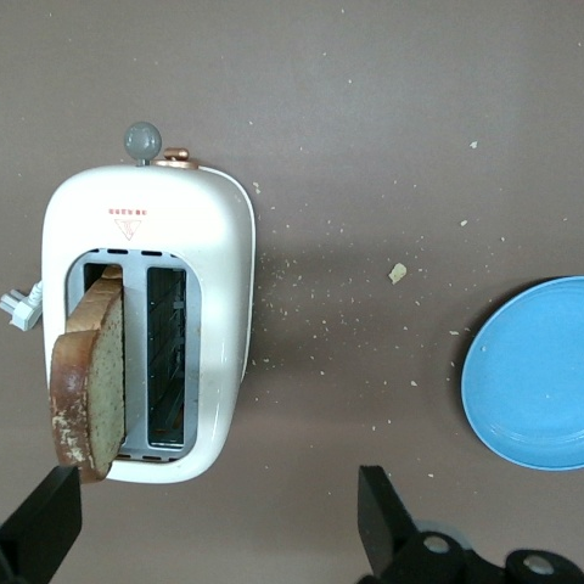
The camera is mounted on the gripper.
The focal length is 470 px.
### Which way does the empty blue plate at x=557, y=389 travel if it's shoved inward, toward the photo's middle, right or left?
left

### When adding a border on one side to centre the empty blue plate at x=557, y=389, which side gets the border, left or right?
right

